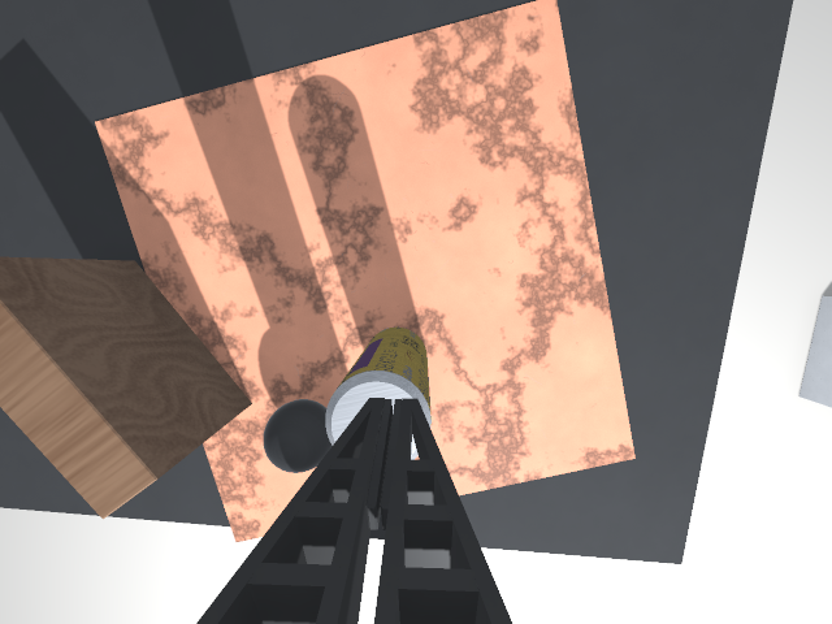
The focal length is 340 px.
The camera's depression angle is 83°.
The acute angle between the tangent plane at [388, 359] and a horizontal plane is 90°.
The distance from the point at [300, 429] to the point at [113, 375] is 0.121m.
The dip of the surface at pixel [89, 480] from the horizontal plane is 0°.
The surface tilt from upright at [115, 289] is 0°.
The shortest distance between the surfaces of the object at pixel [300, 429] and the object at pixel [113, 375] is 0.027m.
